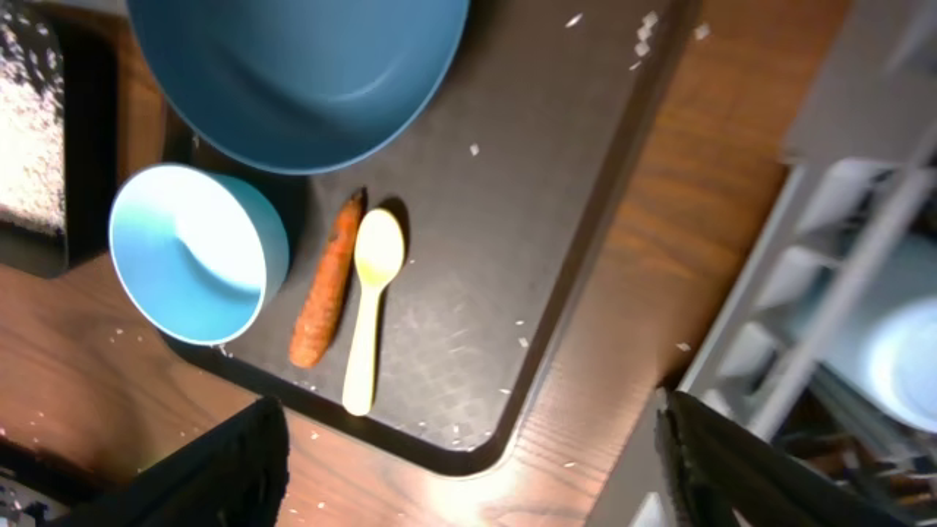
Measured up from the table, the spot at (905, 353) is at 10.5 cm.
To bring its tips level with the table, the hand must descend 21.5 cm.
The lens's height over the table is 29.4 cm.
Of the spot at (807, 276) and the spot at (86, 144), the spot at (86, 144) is lower.
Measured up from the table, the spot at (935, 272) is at 9.2 cm.
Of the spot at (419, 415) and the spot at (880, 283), the spot at (880, 283) is higher.
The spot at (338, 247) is 1.9 cm above the table.
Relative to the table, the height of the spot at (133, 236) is 4.0 cm.
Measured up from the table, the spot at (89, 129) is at 2.2 cm.
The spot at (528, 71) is 0.0 cm above the table.
